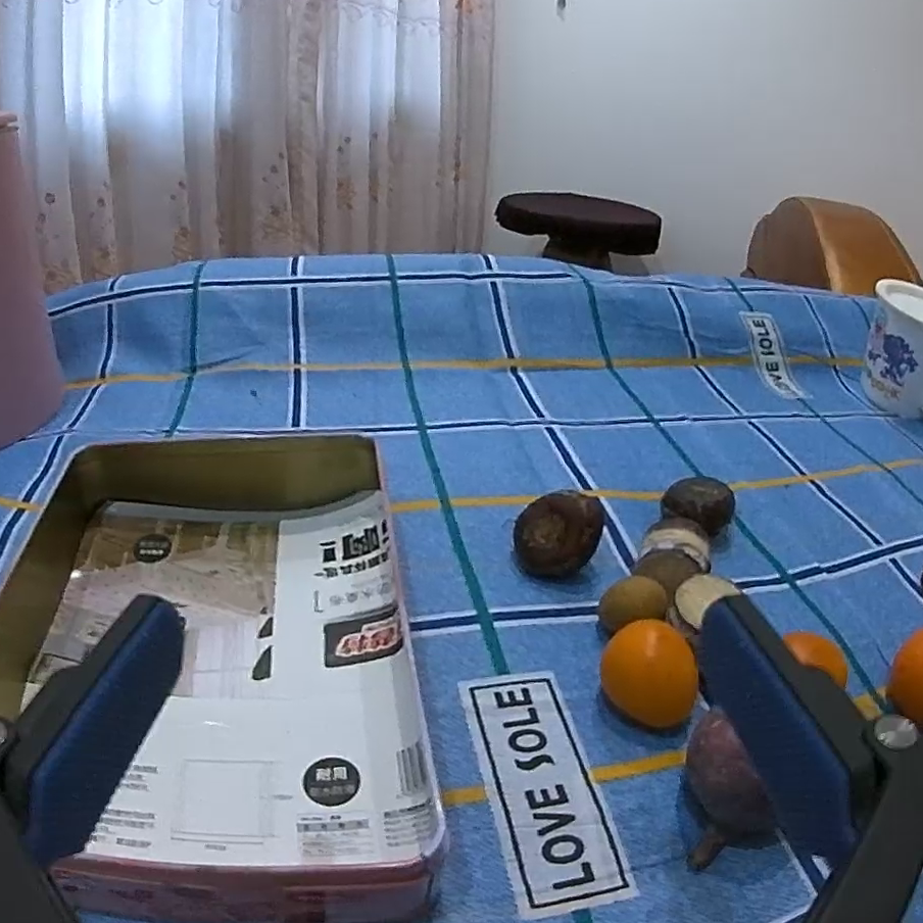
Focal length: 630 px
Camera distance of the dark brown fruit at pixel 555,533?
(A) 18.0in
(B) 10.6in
B
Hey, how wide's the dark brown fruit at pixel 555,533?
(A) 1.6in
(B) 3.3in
A
